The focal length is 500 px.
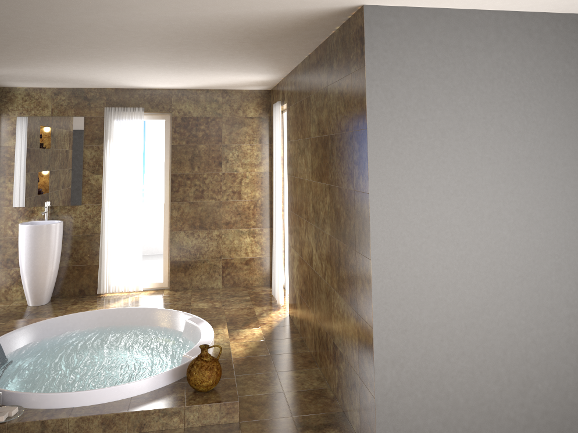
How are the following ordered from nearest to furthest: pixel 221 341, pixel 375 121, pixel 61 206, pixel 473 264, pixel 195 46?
pixel 375 121 < pixel 473 264 < pixel 195 46 < pixel 221 341 < pixel 61 206

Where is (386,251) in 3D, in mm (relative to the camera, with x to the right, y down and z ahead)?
(537, 184, 2870)

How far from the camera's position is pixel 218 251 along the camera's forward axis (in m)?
6.56

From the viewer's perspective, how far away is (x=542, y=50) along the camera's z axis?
9.54ft

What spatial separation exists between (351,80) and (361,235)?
0.93 meters

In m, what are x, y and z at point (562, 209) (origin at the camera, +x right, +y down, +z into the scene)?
(1.61, -0.04, 3.04)

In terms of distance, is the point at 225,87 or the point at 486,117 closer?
the point at 486,117

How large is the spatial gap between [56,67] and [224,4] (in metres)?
2.66

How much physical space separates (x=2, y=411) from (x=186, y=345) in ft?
4.92

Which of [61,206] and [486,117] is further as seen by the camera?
[61,206]

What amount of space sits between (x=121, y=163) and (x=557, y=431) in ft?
16.4

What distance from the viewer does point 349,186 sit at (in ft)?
10.4

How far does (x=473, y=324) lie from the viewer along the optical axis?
9.86 ft

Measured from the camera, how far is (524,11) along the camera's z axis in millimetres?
2861

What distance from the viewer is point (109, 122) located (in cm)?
612

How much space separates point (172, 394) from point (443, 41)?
9.15 feet

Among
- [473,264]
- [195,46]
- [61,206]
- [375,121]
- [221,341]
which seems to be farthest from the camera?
[61,206]

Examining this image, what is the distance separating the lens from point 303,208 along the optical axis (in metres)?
4.59

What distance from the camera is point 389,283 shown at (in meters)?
2.89

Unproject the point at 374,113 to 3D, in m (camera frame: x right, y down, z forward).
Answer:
(0.48, -0.57, 2.77)

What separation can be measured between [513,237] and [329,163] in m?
1.28

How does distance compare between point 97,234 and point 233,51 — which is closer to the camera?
point 233,51

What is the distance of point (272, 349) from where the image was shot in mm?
4628
